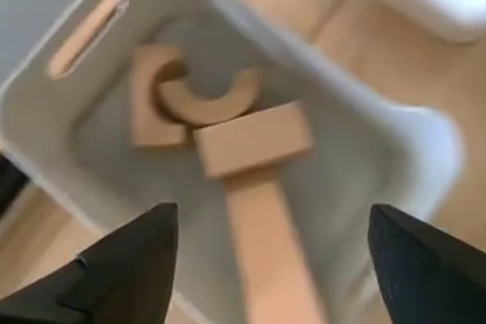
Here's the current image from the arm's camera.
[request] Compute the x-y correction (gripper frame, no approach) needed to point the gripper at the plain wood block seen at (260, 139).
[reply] right by 1 mm, down by 27 mm
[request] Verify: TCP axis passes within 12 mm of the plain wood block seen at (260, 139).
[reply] no
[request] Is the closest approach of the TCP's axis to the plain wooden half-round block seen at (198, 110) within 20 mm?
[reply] no
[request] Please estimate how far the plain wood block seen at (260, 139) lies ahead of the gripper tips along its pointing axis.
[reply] 147 mm
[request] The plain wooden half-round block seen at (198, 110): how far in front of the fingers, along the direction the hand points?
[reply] 158 mm
